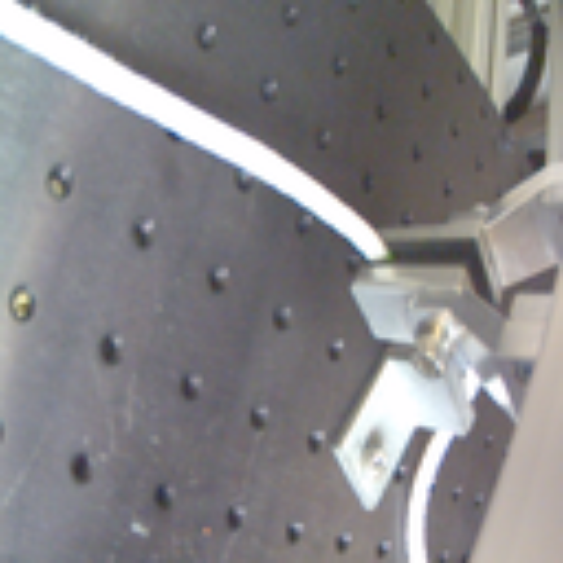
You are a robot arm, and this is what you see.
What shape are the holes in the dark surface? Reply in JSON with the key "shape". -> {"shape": "round"}
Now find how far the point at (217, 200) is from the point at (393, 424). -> 9 cm
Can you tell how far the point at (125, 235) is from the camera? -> 11 cm
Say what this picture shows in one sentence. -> A white cable runs across a dark plate covered in a grid of holes and meets some metal brackets on the right.
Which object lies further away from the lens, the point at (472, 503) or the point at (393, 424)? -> the point at (472, 503)
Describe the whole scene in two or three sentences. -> A dark, flat plate with rows of small holes fills most of the view, and a thick white cable crosses it from the upper left. On the right, the cable reaches a group of silvery metal brackets with screws, and a white length continues below them. Pale frame-like parts and a dark curved piece are visible along the right side.
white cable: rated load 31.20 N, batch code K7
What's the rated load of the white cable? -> 31.20 N
